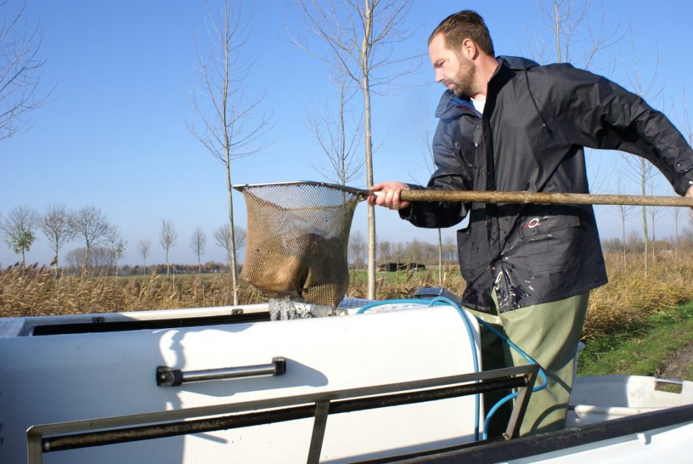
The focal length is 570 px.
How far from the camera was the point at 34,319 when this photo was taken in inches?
112

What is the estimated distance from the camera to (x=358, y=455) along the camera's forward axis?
79.2 inches

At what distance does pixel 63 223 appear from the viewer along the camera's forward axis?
2303 cm

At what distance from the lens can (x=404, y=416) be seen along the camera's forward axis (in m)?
2.09

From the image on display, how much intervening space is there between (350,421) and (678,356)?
6.98m

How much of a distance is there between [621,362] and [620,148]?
5.27 metres

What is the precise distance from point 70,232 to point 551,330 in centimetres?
2397

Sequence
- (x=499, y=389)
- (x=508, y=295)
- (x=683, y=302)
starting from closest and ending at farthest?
1. (x=499, y=389)
2. (x=508, y=295)
3. (x=683, y=302)

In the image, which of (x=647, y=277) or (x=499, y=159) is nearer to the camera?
(x=499, y=159)

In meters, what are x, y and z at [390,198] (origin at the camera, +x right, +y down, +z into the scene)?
(0.20, -0.15, 2.58)

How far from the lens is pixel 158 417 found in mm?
1495

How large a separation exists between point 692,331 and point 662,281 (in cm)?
473

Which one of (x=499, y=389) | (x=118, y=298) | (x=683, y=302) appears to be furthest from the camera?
(x=683, y=302)

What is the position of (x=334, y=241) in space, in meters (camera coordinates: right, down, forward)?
(-0.05, 0.04, 2.60)

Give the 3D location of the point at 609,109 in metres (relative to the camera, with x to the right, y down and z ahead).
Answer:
(1.13, -0.53, 2.46)

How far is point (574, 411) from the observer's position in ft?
8.59

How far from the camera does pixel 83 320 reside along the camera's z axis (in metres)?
3.00

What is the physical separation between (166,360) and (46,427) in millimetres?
482

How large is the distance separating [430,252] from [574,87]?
20.6 metres

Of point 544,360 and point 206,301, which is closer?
point 544,360

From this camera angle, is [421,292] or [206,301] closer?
[421,292]

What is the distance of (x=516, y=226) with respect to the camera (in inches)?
98.3

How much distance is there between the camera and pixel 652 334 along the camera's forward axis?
9.02m
